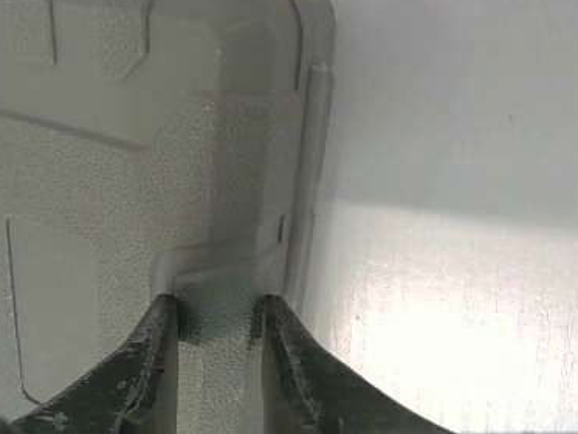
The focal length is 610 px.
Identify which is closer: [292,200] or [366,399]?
[366,399]

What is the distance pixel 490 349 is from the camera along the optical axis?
164 millimetres

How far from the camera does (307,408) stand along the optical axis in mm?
80

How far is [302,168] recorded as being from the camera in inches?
5.83

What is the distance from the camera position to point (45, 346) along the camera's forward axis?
17.3cm

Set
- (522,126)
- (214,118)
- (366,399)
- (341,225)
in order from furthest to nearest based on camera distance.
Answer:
(341,225)
(522,126)
(214,118)
(366,399)

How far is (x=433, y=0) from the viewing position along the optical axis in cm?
14.2

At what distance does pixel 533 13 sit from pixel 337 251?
7.7cm

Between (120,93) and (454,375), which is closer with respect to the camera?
(120,93)

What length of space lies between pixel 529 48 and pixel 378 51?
3.3 centimetres

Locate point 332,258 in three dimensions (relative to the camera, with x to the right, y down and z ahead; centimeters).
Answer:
(1.2, 1.2, 17.6)

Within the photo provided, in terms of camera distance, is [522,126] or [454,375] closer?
[522,126]

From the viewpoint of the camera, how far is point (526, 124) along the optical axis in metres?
0.143

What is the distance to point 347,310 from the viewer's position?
0.589 ft

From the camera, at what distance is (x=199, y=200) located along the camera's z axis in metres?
0.131

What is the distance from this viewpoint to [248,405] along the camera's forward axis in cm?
15.4

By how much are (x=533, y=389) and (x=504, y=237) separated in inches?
1.69

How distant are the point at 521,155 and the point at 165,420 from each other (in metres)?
0.105

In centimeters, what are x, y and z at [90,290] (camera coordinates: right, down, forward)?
(-5.3, 2.0, 15.6)

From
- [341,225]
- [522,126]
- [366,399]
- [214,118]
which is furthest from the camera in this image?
[341,225]

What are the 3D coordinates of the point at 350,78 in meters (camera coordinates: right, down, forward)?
(0.015, -0.035, 0.156)

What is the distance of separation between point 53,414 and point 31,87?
9.2cm

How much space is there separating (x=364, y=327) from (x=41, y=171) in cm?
10.0
